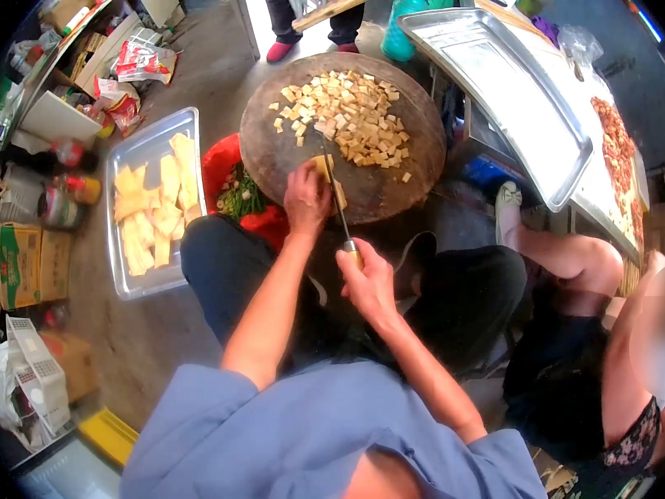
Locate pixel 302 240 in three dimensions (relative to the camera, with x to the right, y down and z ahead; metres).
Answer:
(-0.050, -0.016, 0.427)

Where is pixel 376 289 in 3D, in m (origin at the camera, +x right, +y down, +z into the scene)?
(0.061, 0.055, 0.345)

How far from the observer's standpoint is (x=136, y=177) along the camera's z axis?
49.2cm

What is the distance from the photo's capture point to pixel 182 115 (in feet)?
1.732

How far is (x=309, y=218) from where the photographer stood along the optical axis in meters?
0.435

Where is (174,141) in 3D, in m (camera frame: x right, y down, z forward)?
(-0.399, -0.276, 0.515)

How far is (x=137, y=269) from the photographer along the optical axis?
1.596 ft

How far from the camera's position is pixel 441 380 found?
0.306 metres

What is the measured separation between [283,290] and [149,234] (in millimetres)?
384

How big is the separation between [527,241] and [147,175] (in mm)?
1071

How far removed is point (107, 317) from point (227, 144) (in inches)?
35.74

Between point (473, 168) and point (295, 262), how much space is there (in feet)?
2.365

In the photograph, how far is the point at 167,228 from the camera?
0.483 meters

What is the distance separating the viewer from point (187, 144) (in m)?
0.517

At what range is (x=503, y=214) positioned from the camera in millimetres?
669

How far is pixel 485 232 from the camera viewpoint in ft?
2.738

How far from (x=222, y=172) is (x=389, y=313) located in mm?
571

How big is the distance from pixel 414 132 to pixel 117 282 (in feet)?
2.685
